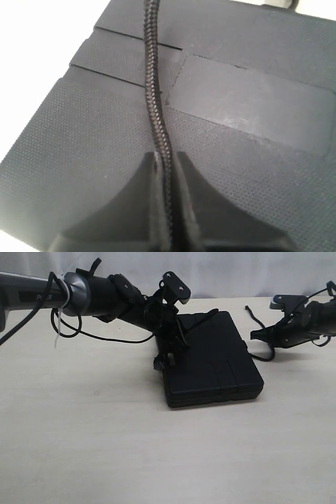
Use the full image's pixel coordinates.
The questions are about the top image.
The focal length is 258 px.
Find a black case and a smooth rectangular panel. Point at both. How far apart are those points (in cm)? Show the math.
Black case: pixel (79, 131), depth ≈ 16.2 cm
Smooth rectangular panel: pixel (247, 102), depth ≈ 15.8 cm
Gap across the image ≈ 10.5 cm
Depth gap = 16.2 - 15.8 = 0.4 cm
Total distance = √(gap across the image² + depth gap²) = √(10.5² + 0.4²) = 10.5 cm
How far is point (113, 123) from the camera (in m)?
0.161
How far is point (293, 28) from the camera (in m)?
0.178
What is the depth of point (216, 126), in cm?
15.4
